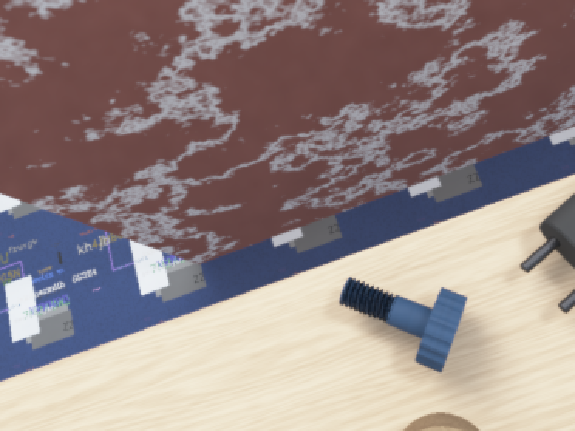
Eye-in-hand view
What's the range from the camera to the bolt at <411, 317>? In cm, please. 20.5 centimetres.
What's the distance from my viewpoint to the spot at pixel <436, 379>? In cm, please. 21.8 centimetres.
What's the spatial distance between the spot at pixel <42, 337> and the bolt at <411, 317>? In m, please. 1.226 metres.
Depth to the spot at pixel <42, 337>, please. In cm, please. 127.5 centimetres.
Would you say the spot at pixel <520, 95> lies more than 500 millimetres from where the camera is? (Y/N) Y.
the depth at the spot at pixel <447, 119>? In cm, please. 86.2 centimetres.
